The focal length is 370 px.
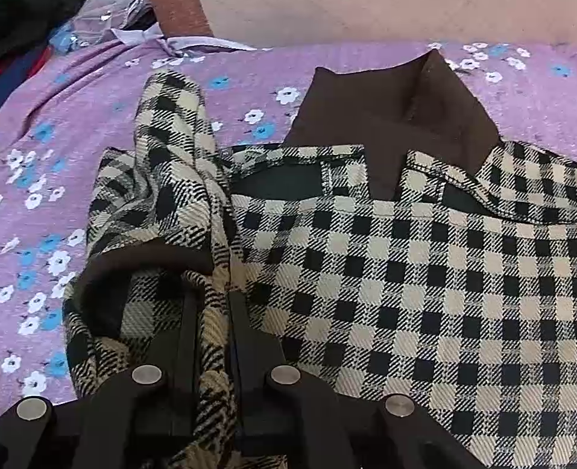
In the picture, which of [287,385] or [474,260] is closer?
[287,385]

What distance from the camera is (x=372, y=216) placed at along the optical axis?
9.46 inches

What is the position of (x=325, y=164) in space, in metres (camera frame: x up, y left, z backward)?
(0.050, -0.028, -0.263)

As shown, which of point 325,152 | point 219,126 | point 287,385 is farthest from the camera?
point 219,126

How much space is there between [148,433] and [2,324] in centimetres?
29.1

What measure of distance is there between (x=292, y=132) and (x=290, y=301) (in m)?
0.14

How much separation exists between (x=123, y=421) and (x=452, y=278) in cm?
19.7

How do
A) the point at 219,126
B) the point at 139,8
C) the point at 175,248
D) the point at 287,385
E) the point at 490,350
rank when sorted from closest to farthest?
1. the point at 287,385
2. the point at 175,248
3. the point at 490,350
4. the point at 219,126
5. the point at 139,8

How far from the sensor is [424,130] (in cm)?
25.7

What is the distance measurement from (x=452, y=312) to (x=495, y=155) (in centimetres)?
12.5

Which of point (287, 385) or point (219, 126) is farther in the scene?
point (219, 126)

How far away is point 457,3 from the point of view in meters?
0.34

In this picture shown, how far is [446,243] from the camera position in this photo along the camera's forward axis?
8.70 inches

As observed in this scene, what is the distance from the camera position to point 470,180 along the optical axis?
0.776 feet

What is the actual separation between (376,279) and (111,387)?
17.2cm

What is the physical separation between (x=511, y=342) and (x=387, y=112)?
193 millimetres

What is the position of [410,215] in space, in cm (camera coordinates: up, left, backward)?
(1.1, -8.1, -23.5)

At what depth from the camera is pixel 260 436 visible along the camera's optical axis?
72 mm

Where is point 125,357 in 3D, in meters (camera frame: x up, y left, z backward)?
(-0.042, 0.052, -0.111)

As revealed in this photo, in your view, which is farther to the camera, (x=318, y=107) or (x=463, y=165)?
(x=318, y=107)

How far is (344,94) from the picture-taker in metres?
0.29

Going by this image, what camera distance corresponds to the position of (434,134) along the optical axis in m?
0.25

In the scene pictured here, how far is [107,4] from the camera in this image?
47.4 cm
